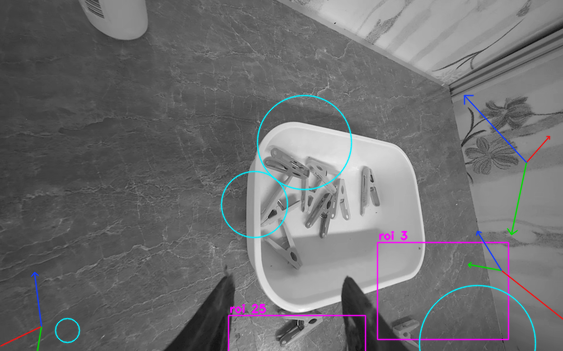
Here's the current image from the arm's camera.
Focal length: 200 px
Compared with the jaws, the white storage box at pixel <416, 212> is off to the right.
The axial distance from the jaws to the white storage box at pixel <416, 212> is 15.7 centimetres.
